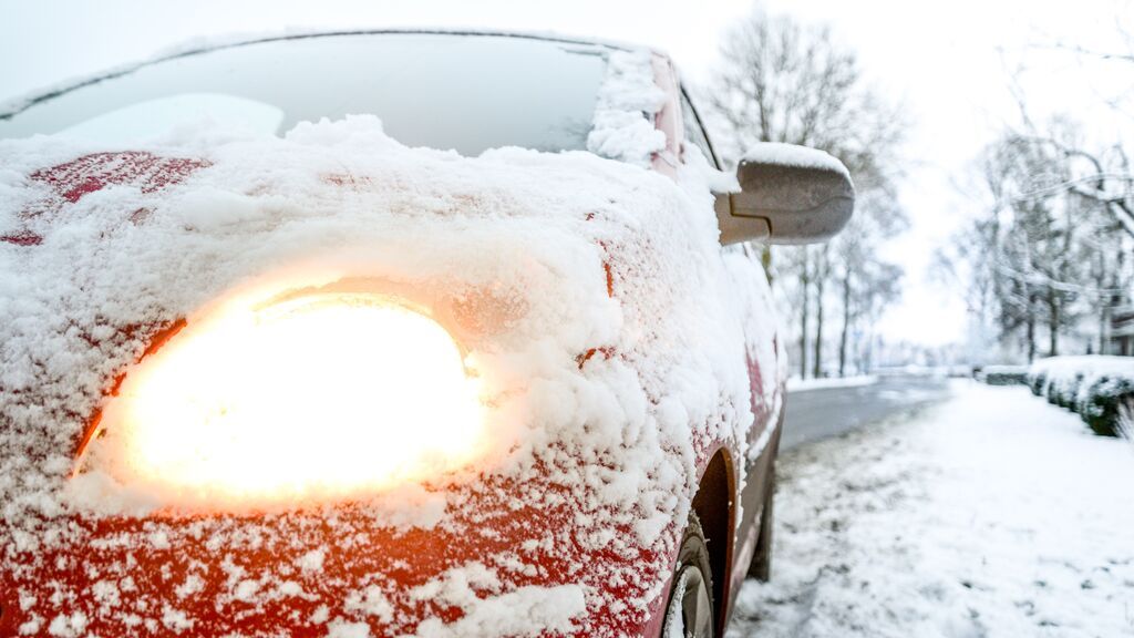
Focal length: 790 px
How far back from point (136, 525) is the car side mirror seen at (786, 196) along the optical axis? Answer: 69.6 cm.
Give me the depth of the headlight lens. Answer: 77.5 cm.
What depth does the camera see point (150, 327) at? Answer: 78.4 cm.
